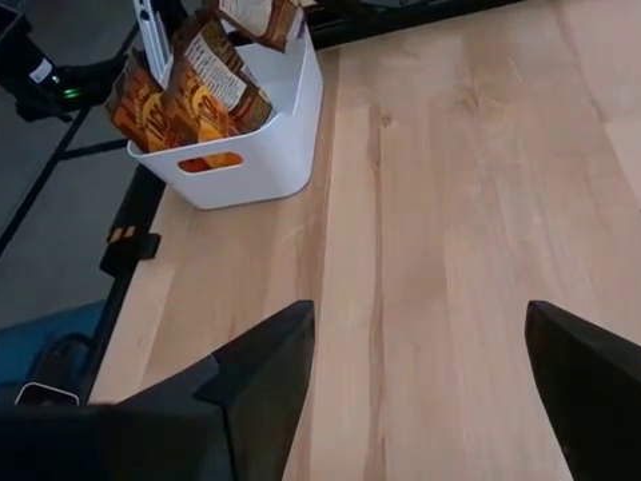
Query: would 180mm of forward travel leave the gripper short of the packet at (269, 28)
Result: yes
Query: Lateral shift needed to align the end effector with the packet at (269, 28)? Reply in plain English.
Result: I'd say 105mm left.
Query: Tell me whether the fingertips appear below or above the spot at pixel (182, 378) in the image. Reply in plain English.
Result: The fingertips appear above the spot at pixel (182, 378) in the image.
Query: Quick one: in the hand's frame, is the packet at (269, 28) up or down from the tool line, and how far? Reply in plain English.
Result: Shift 96mm up to line up.
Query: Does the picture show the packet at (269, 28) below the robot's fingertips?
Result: No.
